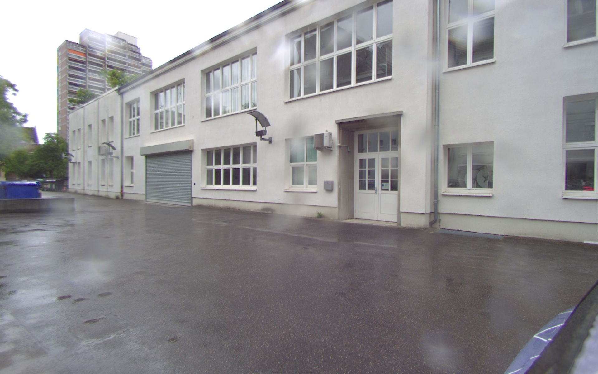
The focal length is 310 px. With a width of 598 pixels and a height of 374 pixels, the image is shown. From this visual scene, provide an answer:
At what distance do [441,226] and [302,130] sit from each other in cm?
608

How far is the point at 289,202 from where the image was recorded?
1294 cm

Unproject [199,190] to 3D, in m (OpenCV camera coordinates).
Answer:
(-5.46, 0.38, 17.59)

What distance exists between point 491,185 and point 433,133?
90.2 inches

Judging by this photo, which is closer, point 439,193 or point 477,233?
point 477,233

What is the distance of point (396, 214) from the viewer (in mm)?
10735

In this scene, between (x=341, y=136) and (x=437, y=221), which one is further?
(x=341, y=136)

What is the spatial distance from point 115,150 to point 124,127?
225cm

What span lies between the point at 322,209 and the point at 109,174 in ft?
75.7

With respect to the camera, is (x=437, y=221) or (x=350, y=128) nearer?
(x=437, y=221)

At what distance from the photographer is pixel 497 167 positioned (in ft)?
27.9

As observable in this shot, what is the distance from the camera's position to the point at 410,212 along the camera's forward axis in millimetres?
9599

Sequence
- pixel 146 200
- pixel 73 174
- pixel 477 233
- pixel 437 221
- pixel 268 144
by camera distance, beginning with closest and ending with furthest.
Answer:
pixel 477 233 → pixel 437 221 → pixel 268 144 → pixel 146 200 → pixel 73 174

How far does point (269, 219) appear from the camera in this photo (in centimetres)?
1157

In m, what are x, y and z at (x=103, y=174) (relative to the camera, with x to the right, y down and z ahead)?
(-17.63, -0.81, 28.51)

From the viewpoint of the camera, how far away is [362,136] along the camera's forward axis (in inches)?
501

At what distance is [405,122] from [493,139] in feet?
7.96

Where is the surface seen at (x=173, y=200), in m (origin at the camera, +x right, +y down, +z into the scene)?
(-7.69, 1.03, 19.57)

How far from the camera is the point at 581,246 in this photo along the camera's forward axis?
23.9 feet

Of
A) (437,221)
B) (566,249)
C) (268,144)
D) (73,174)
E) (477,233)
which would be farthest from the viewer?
(73,174)

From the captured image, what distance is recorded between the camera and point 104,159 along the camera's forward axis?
28.4 metres

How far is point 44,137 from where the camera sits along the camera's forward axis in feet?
249

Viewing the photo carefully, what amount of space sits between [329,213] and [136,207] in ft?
38.6
